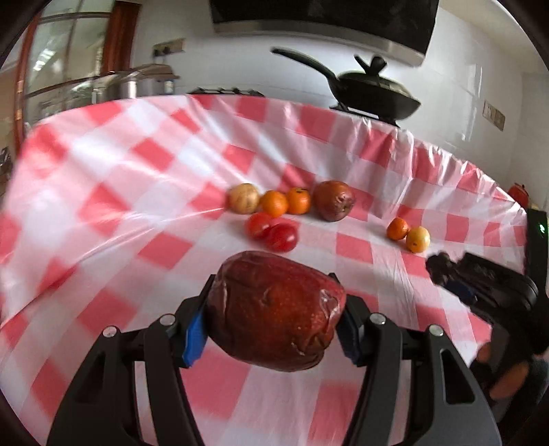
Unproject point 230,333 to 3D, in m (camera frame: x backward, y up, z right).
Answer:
(-0.073, -0.041, -0.017)

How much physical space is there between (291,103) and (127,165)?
0.845ft

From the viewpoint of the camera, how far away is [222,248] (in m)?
0.246

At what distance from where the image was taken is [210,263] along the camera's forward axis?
8.75 inches

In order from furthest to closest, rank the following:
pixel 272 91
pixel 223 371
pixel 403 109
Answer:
1. pixel 272 91
2. pixel 403 109
3. pixel 223 371

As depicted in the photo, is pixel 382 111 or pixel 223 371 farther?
pixel 382 111

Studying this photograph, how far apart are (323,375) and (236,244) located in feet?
0.576

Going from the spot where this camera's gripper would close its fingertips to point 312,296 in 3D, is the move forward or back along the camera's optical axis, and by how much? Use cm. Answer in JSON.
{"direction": "back", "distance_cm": 5.4}

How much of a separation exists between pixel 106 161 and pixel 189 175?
4.77 inches

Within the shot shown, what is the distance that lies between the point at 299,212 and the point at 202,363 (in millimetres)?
251

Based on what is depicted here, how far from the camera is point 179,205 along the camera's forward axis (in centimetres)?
26.8

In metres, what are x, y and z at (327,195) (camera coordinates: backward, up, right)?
(-0.306, 0.045, 0.078)

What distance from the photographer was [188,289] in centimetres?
18.8

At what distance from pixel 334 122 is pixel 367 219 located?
6.97 inches

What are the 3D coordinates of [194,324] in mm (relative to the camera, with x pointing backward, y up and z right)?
(-75, -40, -32)

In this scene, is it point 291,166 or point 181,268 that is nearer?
point 181,268

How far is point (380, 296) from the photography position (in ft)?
0.701

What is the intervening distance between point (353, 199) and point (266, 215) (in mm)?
144

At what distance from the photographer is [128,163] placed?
199mm

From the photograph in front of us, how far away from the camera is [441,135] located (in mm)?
678

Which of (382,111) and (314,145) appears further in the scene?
(382,111)

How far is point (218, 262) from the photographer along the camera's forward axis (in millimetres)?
225

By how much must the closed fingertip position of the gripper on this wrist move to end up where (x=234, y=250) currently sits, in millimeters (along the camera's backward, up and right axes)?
(-115, 5, -46)

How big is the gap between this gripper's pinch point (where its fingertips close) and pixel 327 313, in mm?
60

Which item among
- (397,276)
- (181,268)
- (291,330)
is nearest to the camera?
(291,330)

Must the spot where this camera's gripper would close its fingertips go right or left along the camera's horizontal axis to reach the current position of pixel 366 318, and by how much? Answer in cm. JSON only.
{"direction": "right", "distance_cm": 4.0}

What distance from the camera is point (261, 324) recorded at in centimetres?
7.0
